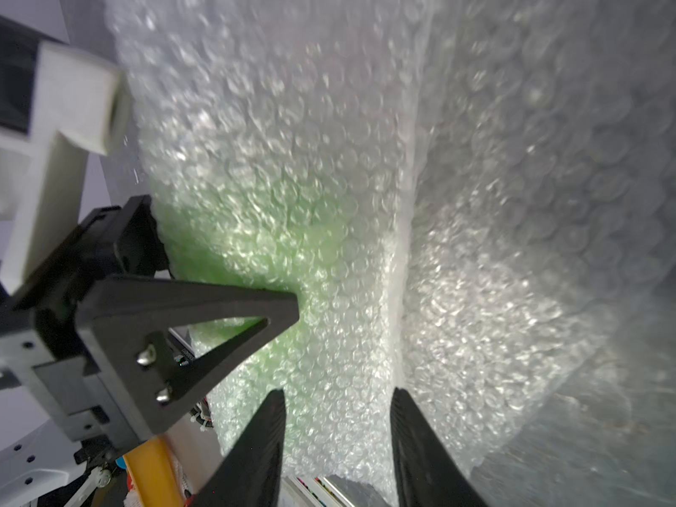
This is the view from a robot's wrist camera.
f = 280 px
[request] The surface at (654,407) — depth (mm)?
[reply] Approximately 111 millimetres.
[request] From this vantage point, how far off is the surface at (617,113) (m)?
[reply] Approximately 0.094 metres.
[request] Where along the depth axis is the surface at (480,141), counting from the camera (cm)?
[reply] Approximately 11.8 centimetres.
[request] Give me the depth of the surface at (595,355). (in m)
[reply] Approximately 0.117 metres.
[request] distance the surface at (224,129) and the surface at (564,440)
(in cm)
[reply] Approximately 19.1 centimetres.
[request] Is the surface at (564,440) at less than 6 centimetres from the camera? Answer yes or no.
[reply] No.
